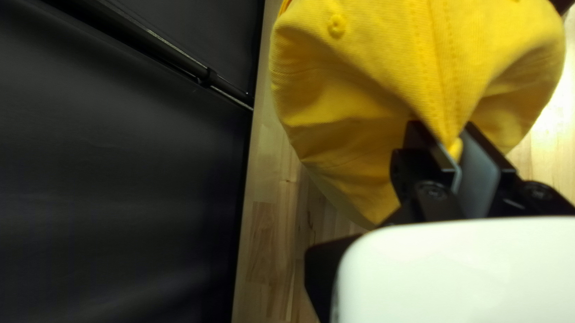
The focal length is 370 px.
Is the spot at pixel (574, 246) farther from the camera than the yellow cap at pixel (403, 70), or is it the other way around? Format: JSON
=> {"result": "yellow cap at pixel (403, 70)"}
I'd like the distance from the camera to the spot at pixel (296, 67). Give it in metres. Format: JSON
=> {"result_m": 0.142}
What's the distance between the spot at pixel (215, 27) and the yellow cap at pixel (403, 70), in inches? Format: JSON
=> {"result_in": 21.1}
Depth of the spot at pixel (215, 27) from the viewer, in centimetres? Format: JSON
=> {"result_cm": 59.5}
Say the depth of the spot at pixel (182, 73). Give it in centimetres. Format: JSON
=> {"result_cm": 54.2}
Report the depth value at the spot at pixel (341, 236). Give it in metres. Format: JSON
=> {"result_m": 0.636}
